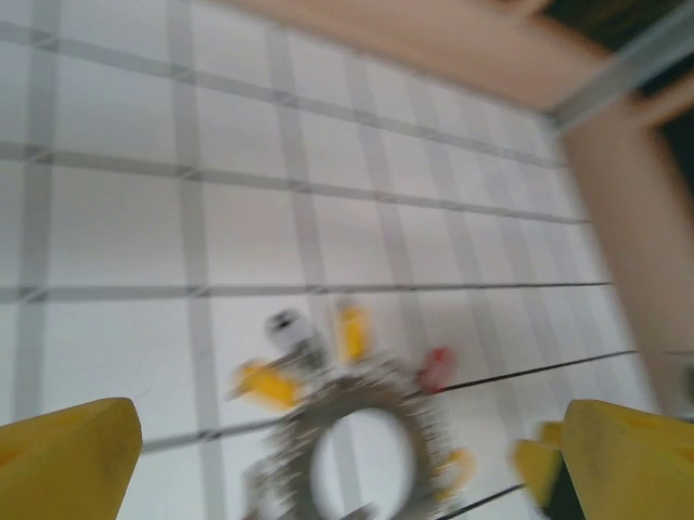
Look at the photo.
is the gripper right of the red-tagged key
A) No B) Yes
A) No
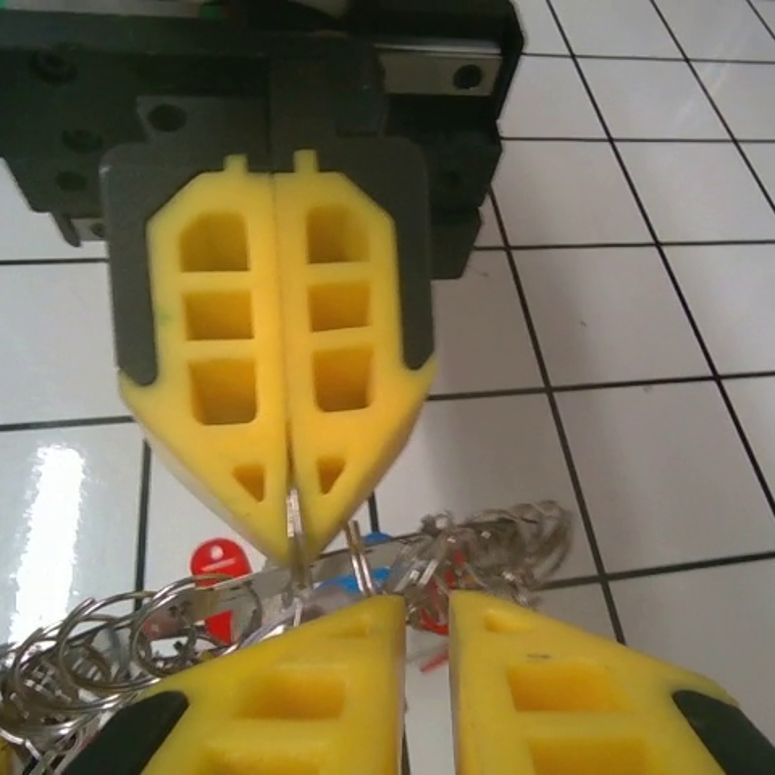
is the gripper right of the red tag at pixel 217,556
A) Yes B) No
A) Yes
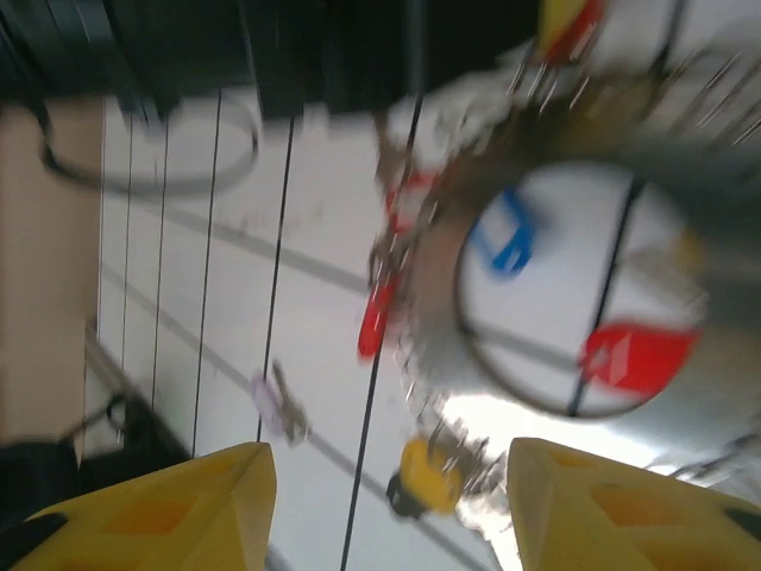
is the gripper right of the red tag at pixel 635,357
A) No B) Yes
A) No
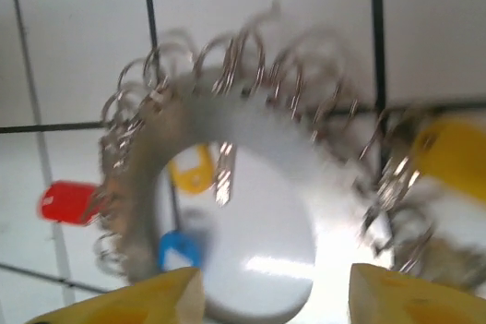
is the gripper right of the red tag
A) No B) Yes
B) Yes
